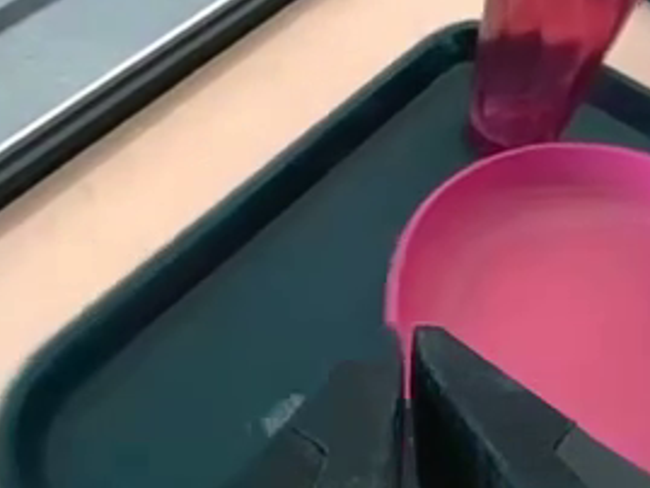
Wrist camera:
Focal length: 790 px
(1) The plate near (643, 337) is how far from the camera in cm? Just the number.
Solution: 39
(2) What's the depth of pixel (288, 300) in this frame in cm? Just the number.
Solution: 43
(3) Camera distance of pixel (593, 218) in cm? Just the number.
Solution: 40
